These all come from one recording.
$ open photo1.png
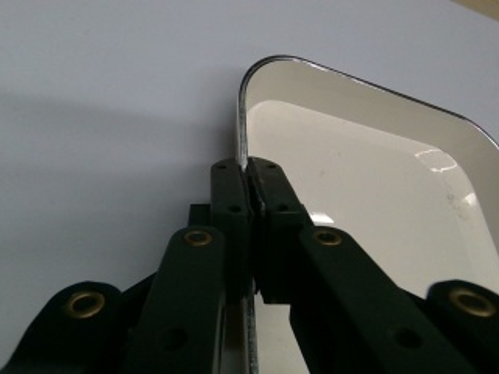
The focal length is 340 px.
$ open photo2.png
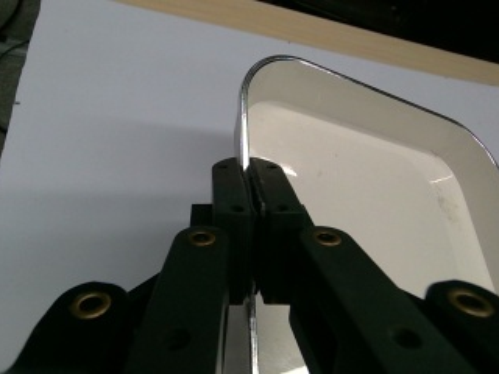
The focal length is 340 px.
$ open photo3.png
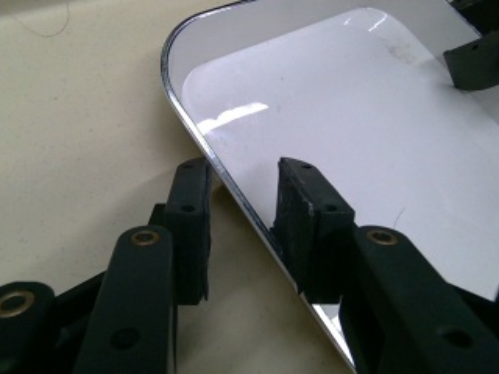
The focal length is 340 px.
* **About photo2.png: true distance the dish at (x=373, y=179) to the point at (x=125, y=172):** 13.6cm.
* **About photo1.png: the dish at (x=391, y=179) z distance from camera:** 15.9cm.
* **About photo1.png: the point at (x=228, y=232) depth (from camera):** 8.1cm.
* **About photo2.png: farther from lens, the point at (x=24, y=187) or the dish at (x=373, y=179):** The dish at (x=373, y=179).
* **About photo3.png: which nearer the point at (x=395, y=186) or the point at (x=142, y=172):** The point at (x=142, y=172).
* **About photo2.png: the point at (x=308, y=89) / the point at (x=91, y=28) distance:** 15.4cm.
